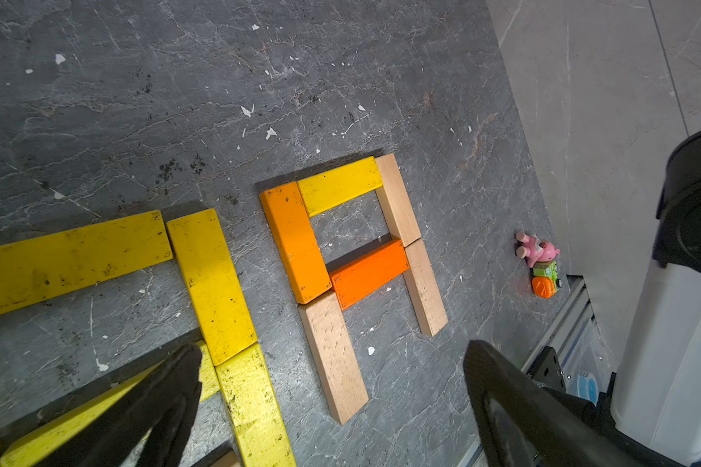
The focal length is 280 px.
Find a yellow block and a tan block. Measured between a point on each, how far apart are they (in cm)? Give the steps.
Yellow block: pixel (253, 394), depth ≈ 18.3 cm
Tan block: pixel (334, 356), depth ≈ 22.0 cm
Difference across the image ≈ 5.3 cm
Depth difference = 22.0 - 18.3 = 3.7 cm
Distance = √(difference across the image² + depth difference²) = √(5.3² + 3.7²) = 6.5 cm
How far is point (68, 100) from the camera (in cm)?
16.7
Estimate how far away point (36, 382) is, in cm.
14.2
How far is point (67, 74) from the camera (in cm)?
16.8
